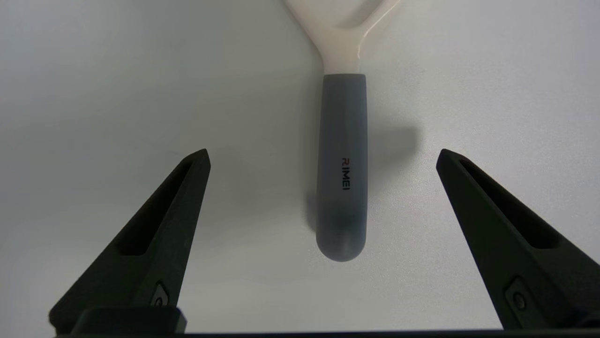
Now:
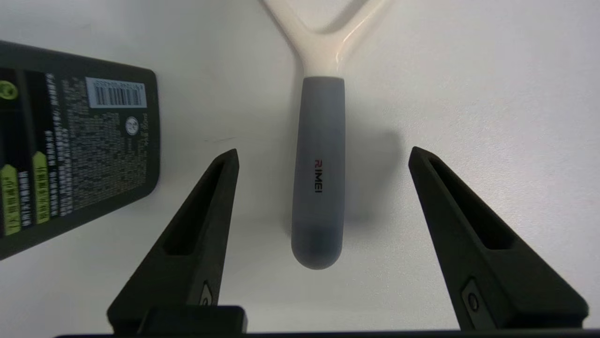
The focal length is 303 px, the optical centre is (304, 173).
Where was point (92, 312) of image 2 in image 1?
out of view
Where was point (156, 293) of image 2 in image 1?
on the gripper
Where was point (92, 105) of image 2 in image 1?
out of view
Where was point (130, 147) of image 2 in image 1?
out of view
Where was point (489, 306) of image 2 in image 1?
on the gripper
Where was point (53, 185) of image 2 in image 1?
out of view
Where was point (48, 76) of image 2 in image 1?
out of view
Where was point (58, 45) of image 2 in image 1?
out of view
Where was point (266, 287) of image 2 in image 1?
out of view
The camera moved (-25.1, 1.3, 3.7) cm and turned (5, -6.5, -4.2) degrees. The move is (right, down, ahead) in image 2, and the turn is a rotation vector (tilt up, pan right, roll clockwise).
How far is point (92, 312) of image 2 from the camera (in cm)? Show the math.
Match in image 1: out of view, so can't triangulate
Depth by eye ≈ 19.0 cm
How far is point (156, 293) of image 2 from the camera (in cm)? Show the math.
Match in image 1: it moves with the camera, so can't triangulate
Depth by eye ≈ 6.5 cm
